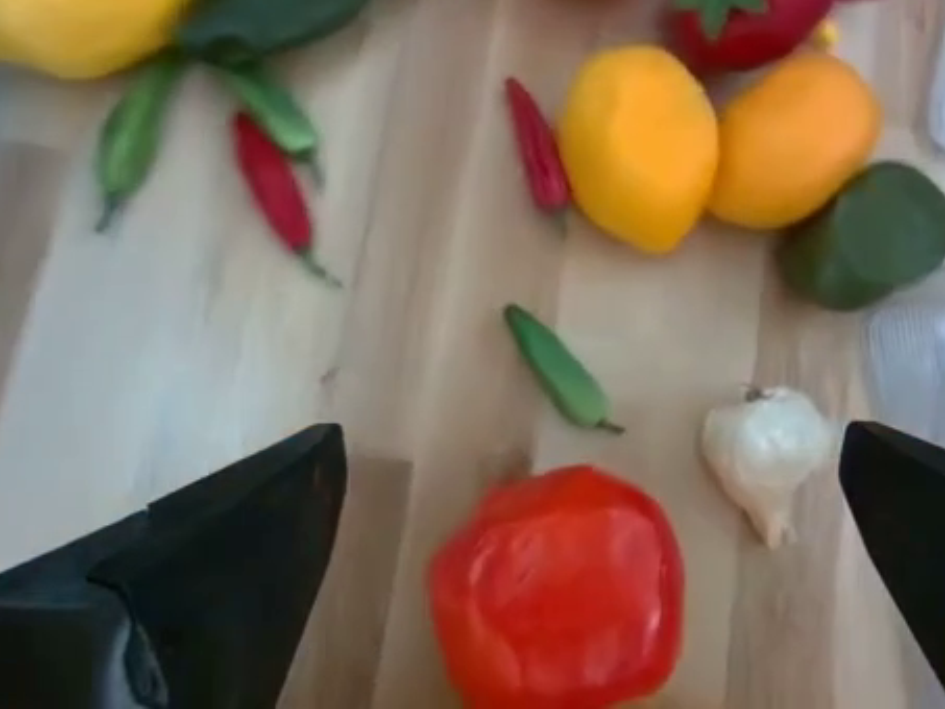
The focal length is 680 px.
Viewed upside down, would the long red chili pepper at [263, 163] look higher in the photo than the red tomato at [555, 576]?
no
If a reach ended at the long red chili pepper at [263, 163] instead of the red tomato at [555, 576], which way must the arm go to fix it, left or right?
right
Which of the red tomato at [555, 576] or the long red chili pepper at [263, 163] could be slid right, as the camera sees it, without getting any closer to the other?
the red tomato
